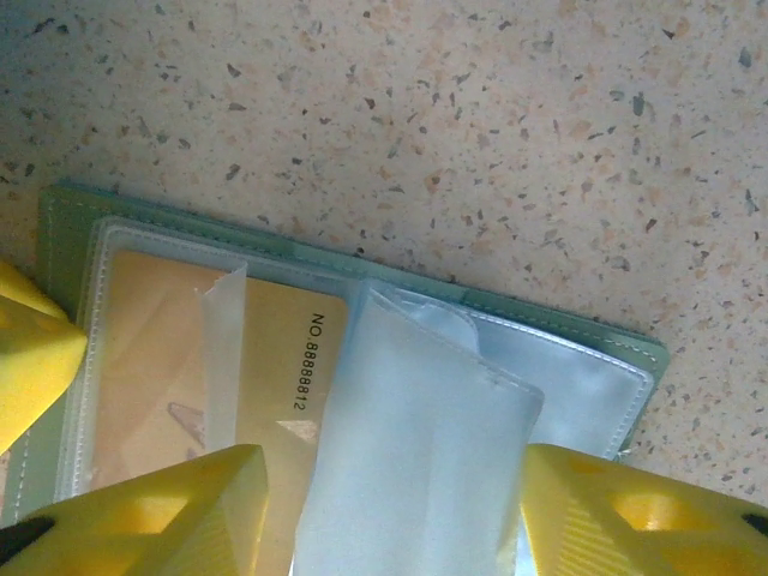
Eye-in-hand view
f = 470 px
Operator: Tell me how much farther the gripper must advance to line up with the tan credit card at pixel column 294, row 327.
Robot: 2.9 cm
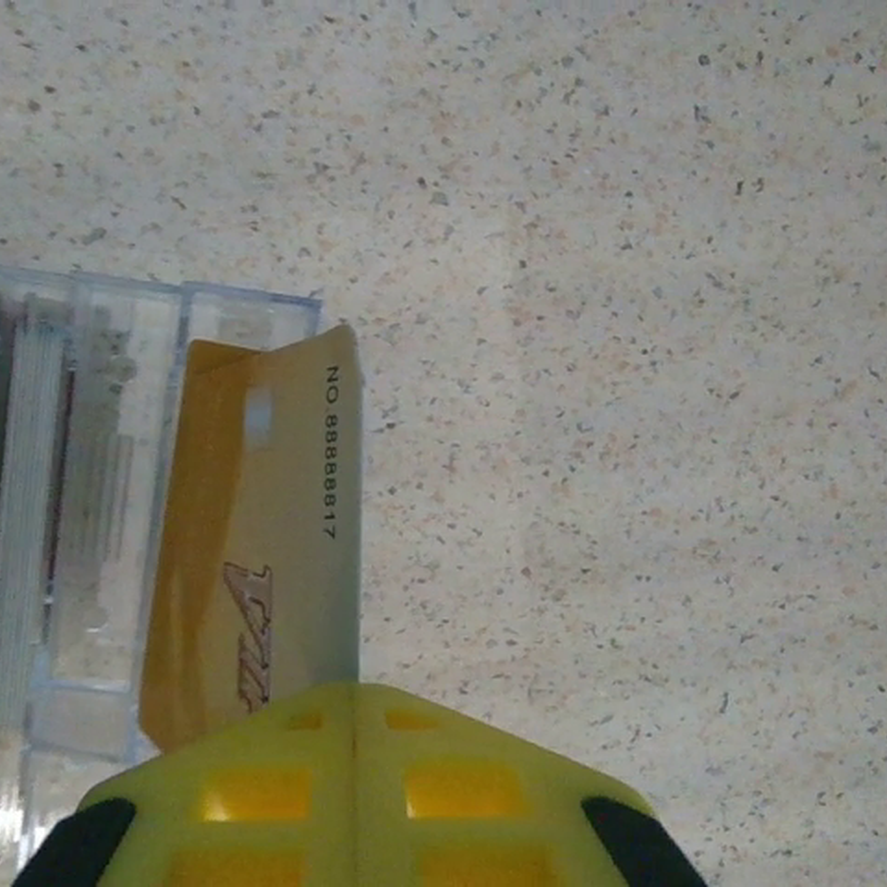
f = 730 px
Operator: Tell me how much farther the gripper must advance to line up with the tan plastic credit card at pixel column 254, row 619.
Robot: 2.9 cm
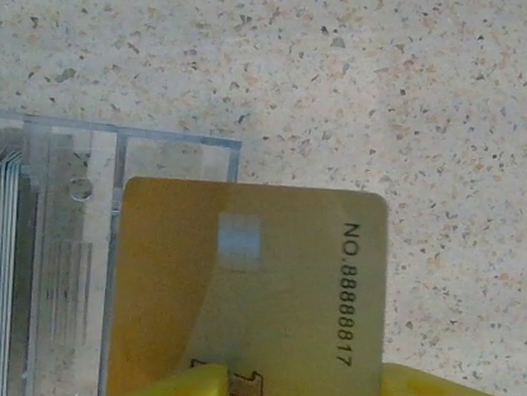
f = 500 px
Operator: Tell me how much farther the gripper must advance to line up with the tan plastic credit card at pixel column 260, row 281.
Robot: 0.7 cm
